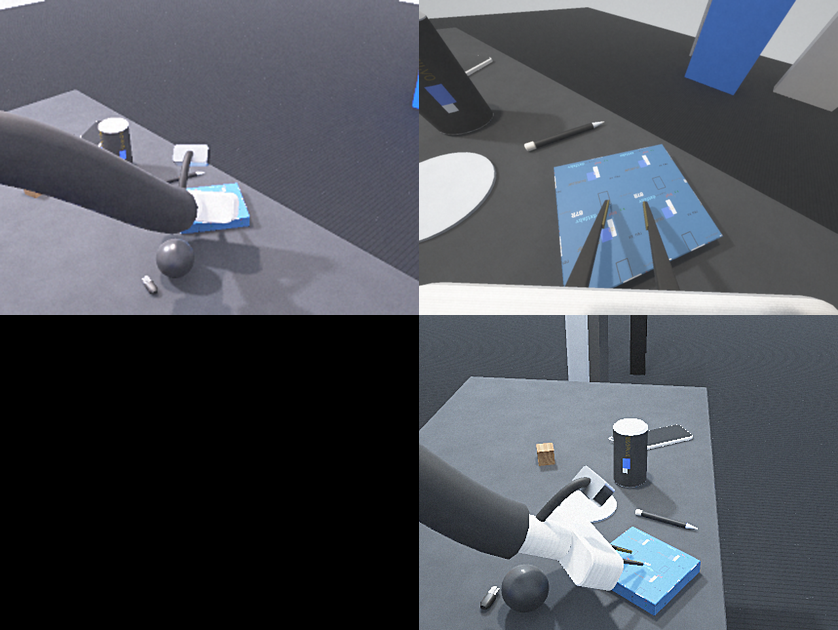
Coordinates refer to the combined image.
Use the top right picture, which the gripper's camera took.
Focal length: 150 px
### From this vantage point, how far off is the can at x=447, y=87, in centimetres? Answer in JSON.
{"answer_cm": 17.4}

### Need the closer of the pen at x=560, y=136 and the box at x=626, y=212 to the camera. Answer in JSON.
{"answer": "box"}

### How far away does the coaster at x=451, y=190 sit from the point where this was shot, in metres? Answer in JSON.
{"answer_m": 0.160}

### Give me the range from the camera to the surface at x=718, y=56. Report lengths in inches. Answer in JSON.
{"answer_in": 67.9}

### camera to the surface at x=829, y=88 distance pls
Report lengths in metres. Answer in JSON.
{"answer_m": 1.730}

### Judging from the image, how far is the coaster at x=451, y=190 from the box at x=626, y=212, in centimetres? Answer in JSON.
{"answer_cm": 18.3}

